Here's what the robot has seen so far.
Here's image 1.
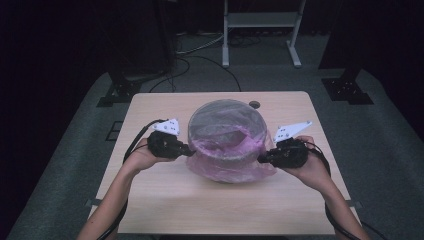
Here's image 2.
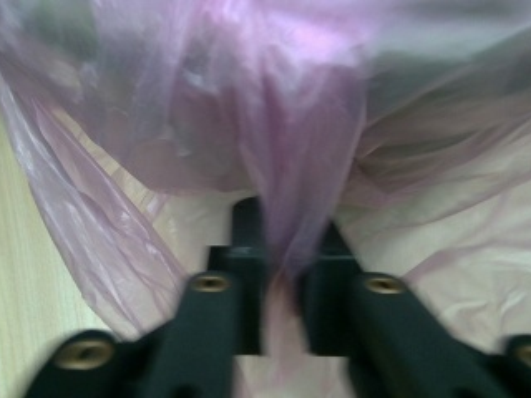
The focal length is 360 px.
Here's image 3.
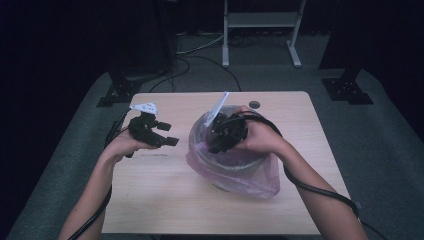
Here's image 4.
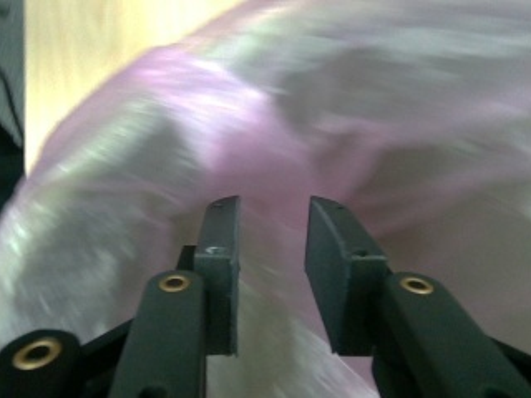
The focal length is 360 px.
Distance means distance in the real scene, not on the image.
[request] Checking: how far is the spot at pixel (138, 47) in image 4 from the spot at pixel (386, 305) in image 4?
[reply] 318 mm
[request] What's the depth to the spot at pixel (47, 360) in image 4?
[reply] 51 mm
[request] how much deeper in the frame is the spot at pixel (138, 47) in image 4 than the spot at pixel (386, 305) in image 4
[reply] 244 mm
